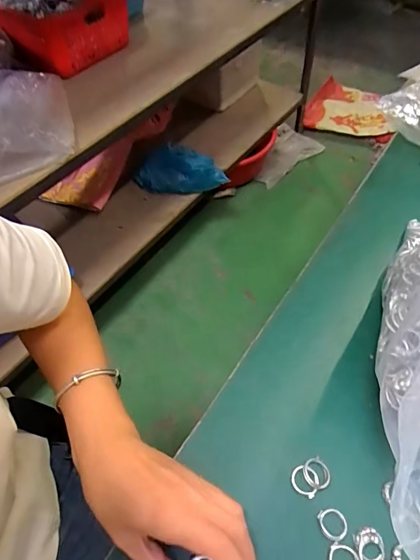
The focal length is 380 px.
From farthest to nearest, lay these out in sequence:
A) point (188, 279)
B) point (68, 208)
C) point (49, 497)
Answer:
point (188, 279)
point (68, 208)
point (49, 497)

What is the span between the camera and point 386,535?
286 millimetres

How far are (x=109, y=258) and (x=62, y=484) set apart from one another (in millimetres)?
793

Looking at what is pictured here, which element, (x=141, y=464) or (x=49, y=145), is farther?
(x=49, y=145)

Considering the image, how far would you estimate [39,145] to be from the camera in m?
0.738

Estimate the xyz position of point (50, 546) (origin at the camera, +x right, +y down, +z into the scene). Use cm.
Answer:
(-15.8, 26.4, 37.6)

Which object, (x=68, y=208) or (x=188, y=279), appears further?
(x=188, y=279)

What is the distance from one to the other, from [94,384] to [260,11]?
3.278 feet

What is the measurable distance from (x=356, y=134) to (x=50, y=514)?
1607 mm

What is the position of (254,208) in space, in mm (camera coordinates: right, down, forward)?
(169, -270, 1435)

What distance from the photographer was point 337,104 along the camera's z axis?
5.241 ft

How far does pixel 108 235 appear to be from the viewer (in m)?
1.145

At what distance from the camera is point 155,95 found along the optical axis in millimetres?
863

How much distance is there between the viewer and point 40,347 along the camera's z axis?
0.341 m

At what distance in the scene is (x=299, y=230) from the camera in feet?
4.511

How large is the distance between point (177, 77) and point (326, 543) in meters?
0.852

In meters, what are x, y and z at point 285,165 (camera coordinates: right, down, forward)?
(0.288, -0.441, 1.454)

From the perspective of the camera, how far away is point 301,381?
359 mm

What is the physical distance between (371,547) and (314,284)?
0.234 metres

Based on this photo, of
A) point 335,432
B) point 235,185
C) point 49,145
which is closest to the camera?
point 335,432

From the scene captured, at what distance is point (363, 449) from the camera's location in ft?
1.070

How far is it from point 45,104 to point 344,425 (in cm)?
85.2

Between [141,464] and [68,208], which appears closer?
[141,464]
